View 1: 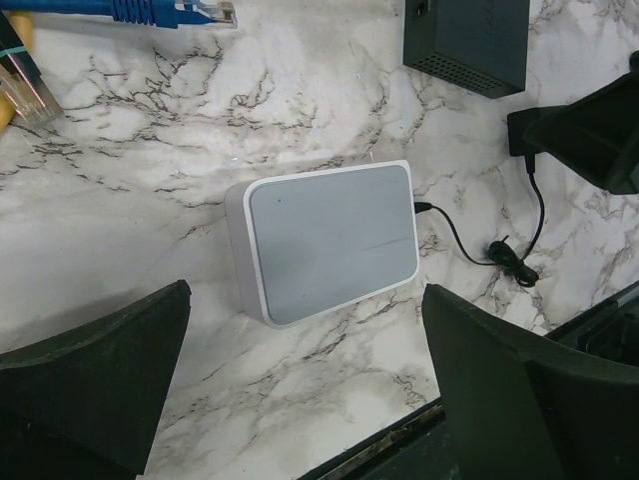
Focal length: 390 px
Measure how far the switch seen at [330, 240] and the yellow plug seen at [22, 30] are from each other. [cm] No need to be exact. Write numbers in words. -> fourteen centimetres
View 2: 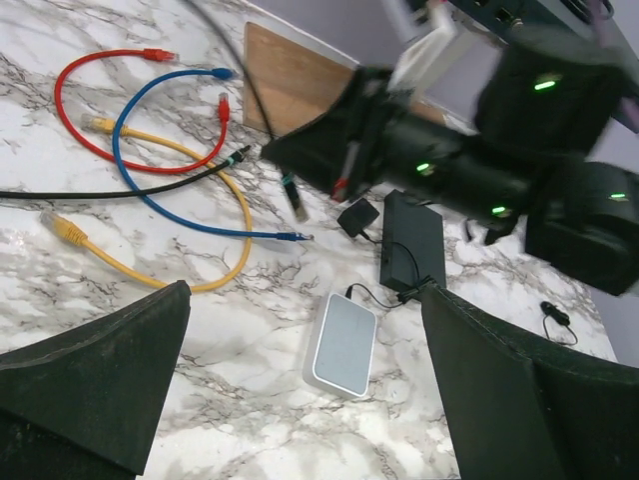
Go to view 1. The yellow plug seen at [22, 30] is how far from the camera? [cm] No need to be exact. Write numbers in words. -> fourteen centimetres
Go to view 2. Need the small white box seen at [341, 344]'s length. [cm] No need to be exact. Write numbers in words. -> eleven centimetres
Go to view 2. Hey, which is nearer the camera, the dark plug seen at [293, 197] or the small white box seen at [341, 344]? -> the dark plug
